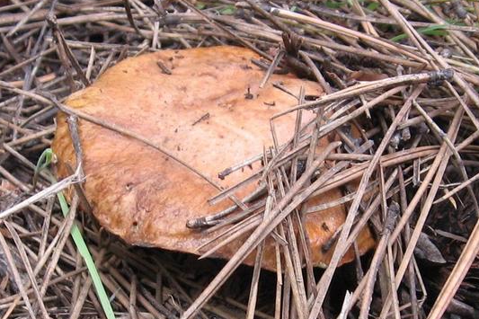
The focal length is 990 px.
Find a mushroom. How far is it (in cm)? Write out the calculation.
Pixel: (190, 149)
Edges: (58, 114), (371, 236)
Size in pixels = √((371 - 58)² + (236 - 114)²) = 336 px
True size ≈ 10.3 cm
Depth = focal length × true size / size in pixels = 990 × 10.3 / 336 = 30.3 cm
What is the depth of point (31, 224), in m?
0.32
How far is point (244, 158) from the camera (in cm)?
30.0
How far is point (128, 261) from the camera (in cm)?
31.2
